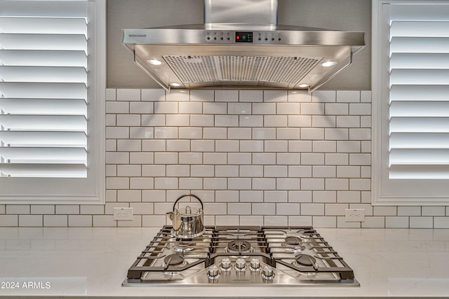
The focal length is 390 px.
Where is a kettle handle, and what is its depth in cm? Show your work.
Location: (186, 195)
Edge pixels: (175, 200), (200, 199)
Apparent size = sqrt((200 - 175)^2 + (200 - 199)^2) = 25 px
Physical size: about 14.2 cm
Depth = focal length * physical size / apparent size = 390 * 14.2 / 25 = 221.5 cm
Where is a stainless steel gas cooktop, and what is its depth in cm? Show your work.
Location: (242, 259)
Edge pixels: (137, 259), (341, 259)
Apparent size = 341 - 137 = 204 px
Physical size: about 89.7 cm
Depth = focal length * physical size / apparent size = 390 * 89.7 / 204 = 171.5 cm
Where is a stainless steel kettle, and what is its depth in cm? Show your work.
Location: (187, 220)
Edge pixels: (186, 238), (188, 194)
Apparent size = sqrt((188 - 186)^2 + (238 - 194)^2) = 44 px
Physical size: about 22.0 cm
Depth = focal length * physical size / apparent size = 390 * 22.0 / 44 = 195.0 cm
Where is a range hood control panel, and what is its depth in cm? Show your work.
Location: (244, 38)
Edge pixels: (205, 37), (282, 38)
Apparent size = sqrt((282 - 205)^2 + (38 - 37)^2) = 77 px
Physical size: about 30.9 cm
Depth = focal length * physical size / apparent size = 390 * 30.9 / 77 = 156.5 cm
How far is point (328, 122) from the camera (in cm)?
225.9
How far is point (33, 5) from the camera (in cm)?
223.6
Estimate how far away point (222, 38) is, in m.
1.56
